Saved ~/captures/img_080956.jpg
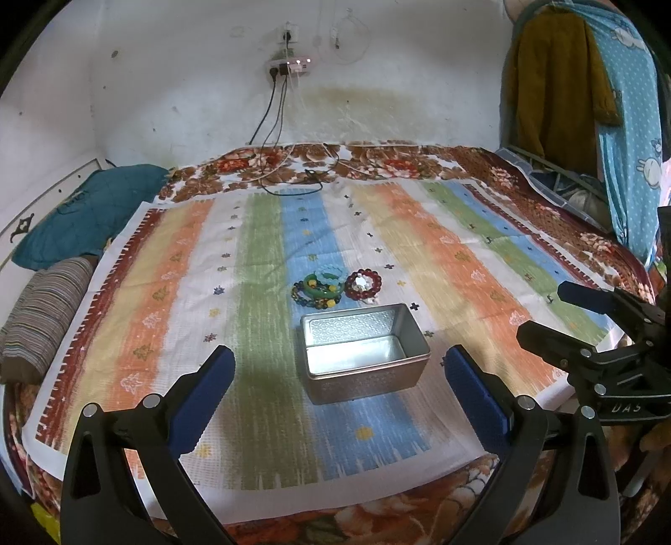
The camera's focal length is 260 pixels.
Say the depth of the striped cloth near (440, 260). Approximately 52.0 cm.
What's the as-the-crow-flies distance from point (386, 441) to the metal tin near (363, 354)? Approximately 12.8 cm.
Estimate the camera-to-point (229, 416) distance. Approximately 25.3 cm.
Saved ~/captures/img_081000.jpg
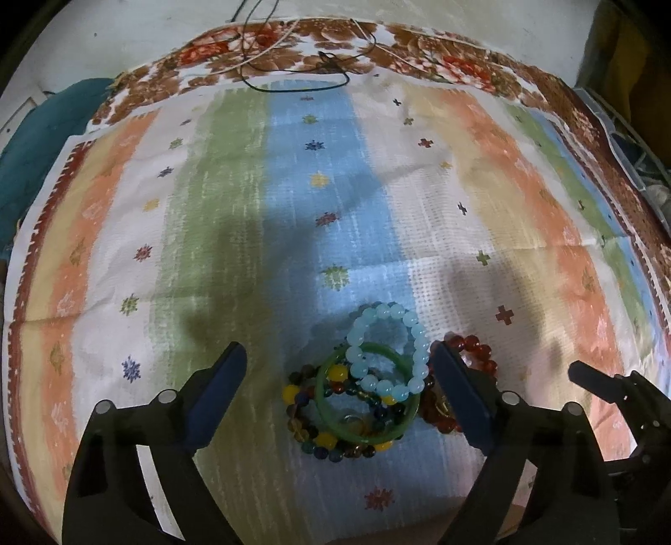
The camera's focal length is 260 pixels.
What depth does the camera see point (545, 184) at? Approximately 29.5 cm.
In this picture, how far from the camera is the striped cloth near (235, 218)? Approximately 22.0 cm.
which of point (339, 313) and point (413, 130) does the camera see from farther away Point (413, 130).
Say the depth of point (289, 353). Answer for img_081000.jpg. Approximately 17.4 cm.
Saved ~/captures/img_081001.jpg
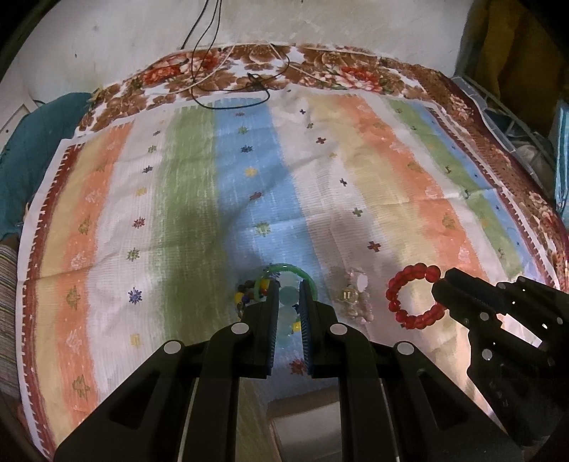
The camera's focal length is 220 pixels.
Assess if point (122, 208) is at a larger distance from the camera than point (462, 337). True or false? True.
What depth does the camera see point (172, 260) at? Approximately 25.1 cm.
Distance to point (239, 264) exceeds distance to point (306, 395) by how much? Approximately 7.2 cm.
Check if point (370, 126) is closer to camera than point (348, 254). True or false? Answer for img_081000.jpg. False.
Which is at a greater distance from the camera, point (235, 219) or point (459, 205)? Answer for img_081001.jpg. Point (459, 205).
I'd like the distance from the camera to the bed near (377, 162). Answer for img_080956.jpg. Approximately 96.2 cm.
